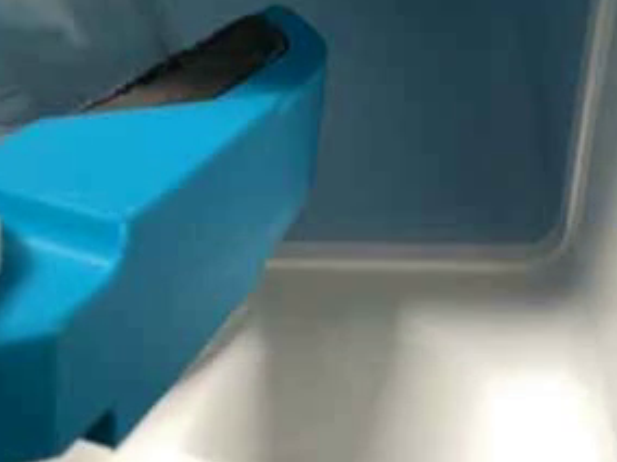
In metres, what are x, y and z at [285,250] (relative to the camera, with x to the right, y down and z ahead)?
(-0.005, 0.004, 0.209)

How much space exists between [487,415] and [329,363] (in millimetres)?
33

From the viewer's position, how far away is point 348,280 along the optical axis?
0.671ft

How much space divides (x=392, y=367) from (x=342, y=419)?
0.61 inches

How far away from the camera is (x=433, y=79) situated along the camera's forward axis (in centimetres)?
26.0

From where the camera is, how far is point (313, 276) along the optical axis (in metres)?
0.206

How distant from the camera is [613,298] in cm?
16.8

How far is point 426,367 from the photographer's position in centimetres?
18.7

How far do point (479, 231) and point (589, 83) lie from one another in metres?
0.047

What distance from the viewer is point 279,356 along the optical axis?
0.625 feet

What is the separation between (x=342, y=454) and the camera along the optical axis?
173 mm

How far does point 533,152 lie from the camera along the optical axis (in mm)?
227

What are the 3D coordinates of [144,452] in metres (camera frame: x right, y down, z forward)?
(-0.028, 0.039, 0.176)

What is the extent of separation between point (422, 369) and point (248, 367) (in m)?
0.034

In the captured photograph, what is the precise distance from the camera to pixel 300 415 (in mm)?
180

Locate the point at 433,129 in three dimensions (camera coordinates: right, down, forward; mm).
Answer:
(32, -26, 241)
